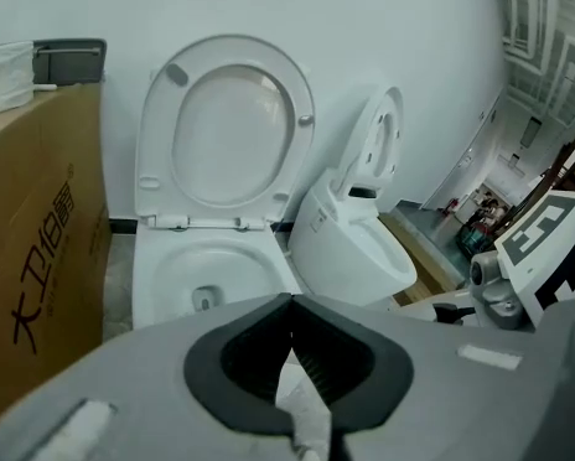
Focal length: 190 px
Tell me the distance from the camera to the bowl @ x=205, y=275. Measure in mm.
501
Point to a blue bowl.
Blue bowl not visible.
